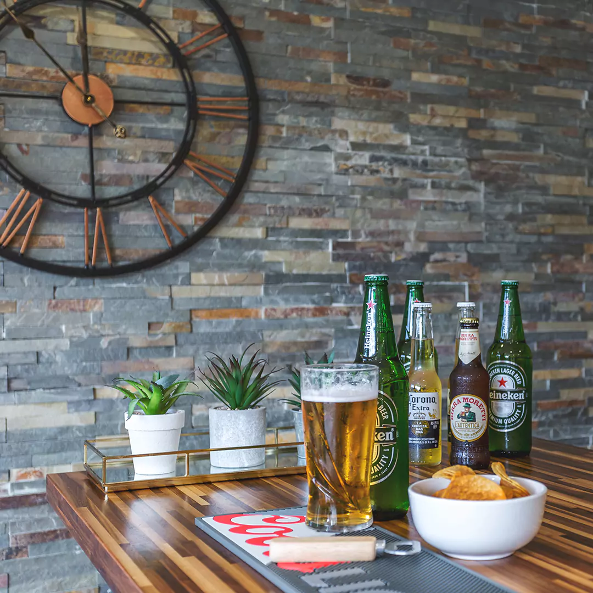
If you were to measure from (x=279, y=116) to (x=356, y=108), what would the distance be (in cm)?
28

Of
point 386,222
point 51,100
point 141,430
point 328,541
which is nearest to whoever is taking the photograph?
point 328,541

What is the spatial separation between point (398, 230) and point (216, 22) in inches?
35.1

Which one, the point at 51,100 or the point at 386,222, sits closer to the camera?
the point at 51,100

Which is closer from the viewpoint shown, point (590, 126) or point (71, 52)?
point (71, 52)

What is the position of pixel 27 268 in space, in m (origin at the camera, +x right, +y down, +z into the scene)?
(-0.75, -0.08, 1.98)

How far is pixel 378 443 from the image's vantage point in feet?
2.93

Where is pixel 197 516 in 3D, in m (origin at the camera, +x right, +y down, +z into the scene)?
(-0.13, 0.29, 0.93)

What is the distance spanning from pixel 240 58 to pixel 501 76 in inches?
39.6

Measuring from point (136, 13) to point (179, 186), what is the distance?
512 mm

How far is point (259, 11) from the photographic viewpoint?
7.34 ft

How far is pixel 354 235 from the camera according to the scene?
7.73ft

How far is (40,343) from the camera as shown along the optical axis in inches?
78.3

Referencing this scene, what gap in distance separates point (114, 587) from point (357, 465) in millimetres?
294

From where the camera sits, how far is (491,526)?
701mm

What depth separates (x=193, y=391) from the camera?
215 centimetres

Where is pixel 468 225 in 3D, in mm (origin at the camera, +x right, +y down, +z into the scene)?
(611, -253, 2529)

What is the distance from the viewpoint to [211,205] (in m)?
2.17

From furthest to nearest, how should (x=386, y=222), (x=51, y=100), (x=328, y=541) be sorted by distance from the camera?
(x=386, y=222) → (x=51, y=100) → (x=328, y=541)

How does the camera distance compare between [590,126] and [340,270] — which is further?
[590,126]

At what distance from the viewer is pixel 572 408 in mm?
2662

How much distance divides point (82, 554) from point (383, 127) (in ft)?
5.34

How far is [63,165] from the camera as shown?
6.59 feet
